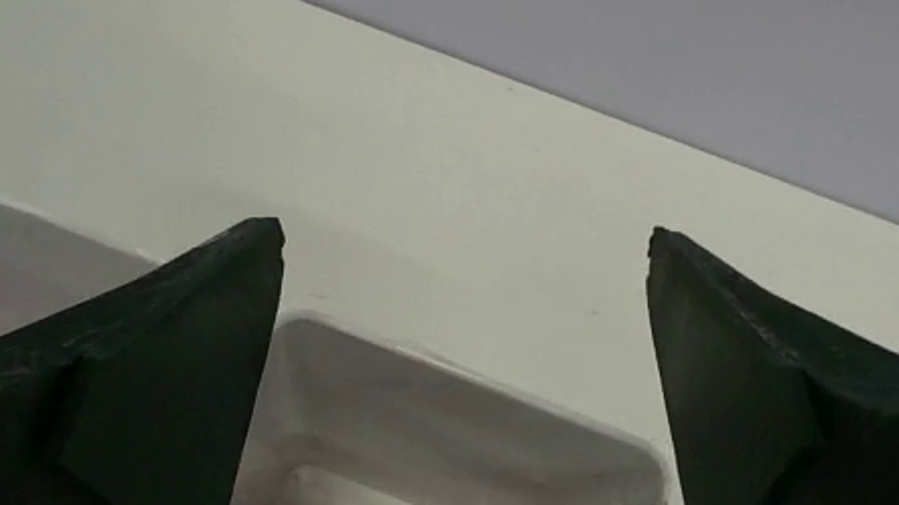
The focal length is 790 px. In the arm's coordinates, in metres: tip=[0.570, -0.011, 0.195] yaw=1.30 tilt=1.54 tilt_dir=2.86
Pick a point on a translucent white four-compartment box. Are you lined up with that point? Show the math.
Translucent white four-compartment box: pixel (381, 443)
Spot straight below the gripper: (370, 479)
Gap right in the picture ≈ -0.003 m
Gap up in the picture ≈ -0.007 m, ignoring height (the point only appears above the landing spot because of the viewpoint)
Picture right, in the arm's axes = (cos(yaw), sin(yaw)) = (cos(1.30), sin(1.30)) = (0.267, 0.964)
Picture up, in the arm's axes = (-sin(yaw), cos(yaw)) = (-0.964, 0.267)
Move = gap right × picture right + gap up × picture up = -0.003 × (0.267, 0.964) + (-0.007) × (-0.964, 0.267) = (0.006, -0.005) m
Target = tip + move = (0.570, -0.011) + (0.006, -0.005) = (0.576, -0.016) m
Distance to move = √(0.006² + (-0.005)²) = 0.008 m
Lined up (within 0.02 m)? 0.008 < 0.02, so yes
